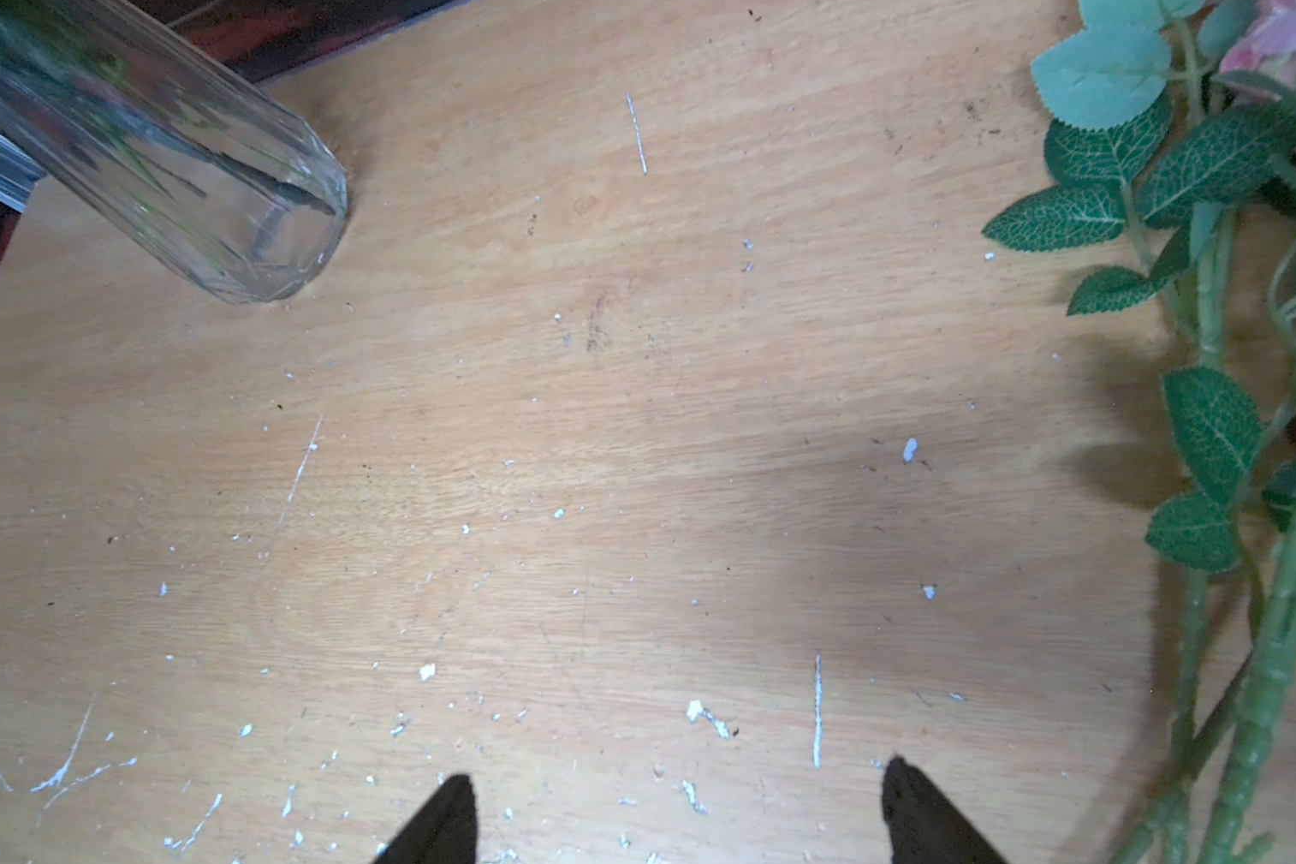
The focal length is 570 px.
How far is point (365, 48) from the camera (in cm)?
40.3
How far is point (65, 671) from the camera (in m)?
0.319
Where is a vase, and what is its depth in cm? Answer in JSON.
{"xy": [215, 176], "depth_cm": 29.7}
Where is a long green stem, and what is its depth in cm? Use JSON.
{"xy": [1276, 655], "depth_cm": 13.4}
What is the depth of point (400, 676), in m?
0.245
